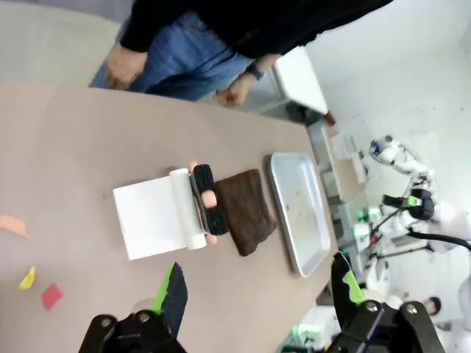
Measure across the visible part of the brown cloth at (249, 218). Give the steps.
True span: about 15.7 cm
Edge pixels: (234, 176), (259, 243)
Apparent span = sqrt((259 - 234)^2 + (243 - 176)^2) = 72 px
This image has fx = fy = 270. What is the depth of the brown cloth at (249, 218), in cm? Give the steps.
Distance = focal length * true span / apparent span = 270 * 15.7 / 72 = 58.9 cm
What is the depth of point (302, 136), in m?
1.020
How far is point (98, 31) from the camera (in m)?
1.286
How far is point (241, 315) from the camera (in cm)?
49.5
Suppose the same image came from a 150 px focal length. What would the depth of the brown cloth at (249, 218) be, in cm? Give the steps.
Distance = focal length * true span / apparent span = 150 * 15.7 / 72 = 32.7 cm
